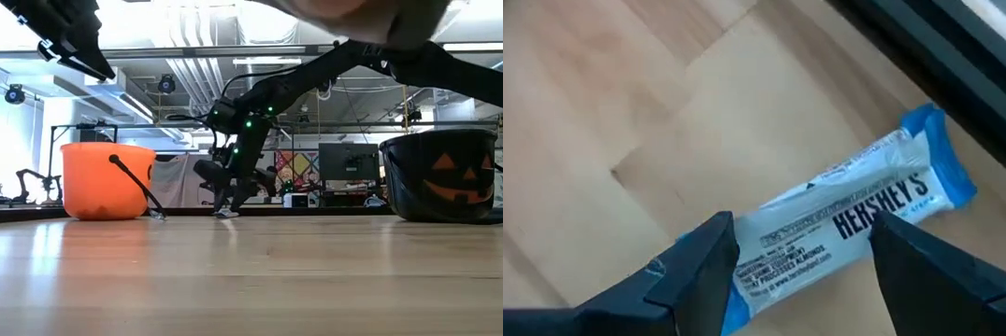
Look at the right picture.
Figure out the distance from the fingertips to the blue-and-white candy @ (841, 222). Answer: About 0.010 metres.
